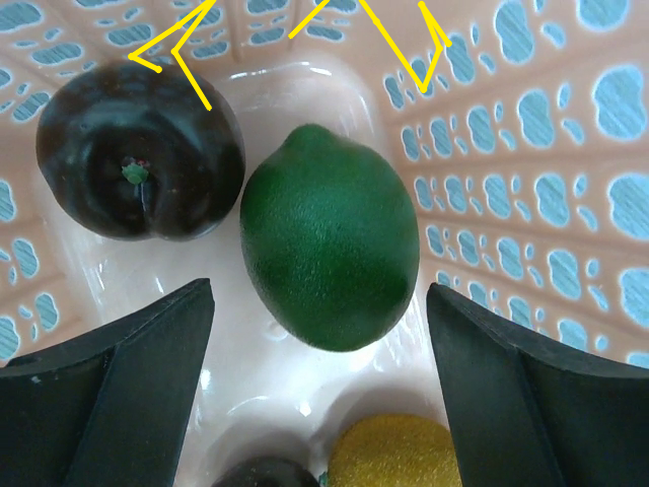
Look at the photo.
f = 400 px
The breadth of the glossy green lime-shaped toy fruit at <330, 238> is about 74 millimeters.
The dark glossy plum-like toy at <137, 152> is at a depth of 123 millimeters.
